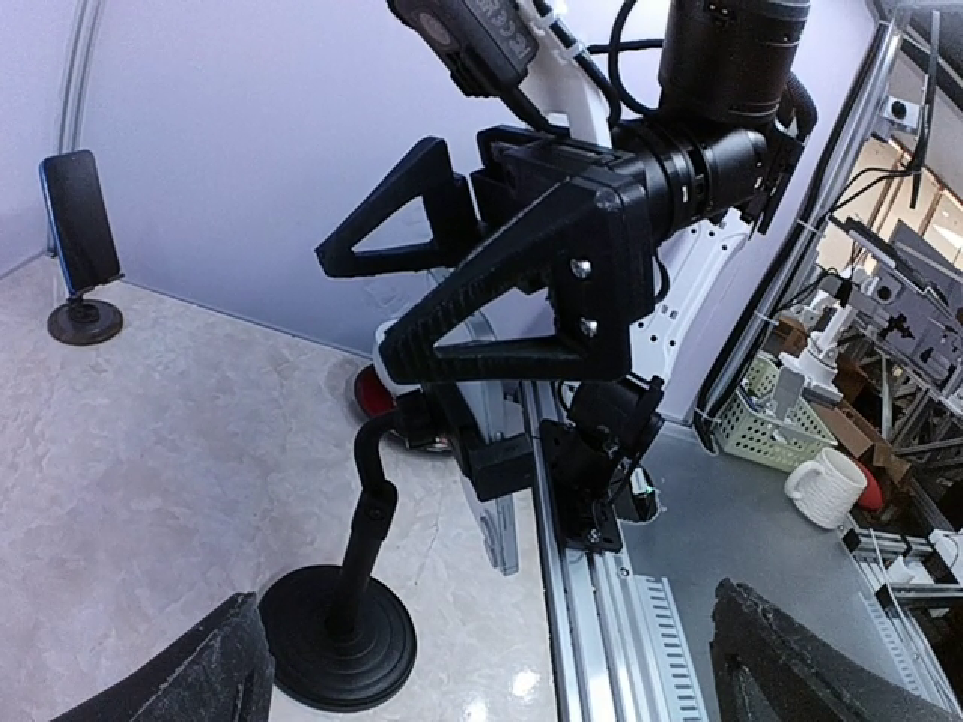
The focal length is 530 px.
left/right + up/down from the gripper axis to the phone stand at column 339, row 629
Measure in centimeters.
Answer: The sideways and vertical offset from the gripper's axis to the phone stand at column 339, row 629 is 9.4cm to the left and 20.4cm down.
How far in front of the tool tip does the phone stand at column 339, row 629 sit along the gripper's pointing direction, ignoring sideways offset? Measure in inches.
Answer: The approach depth from the fingertips to the phone stand at column 339, row 629 is about 5.4in.
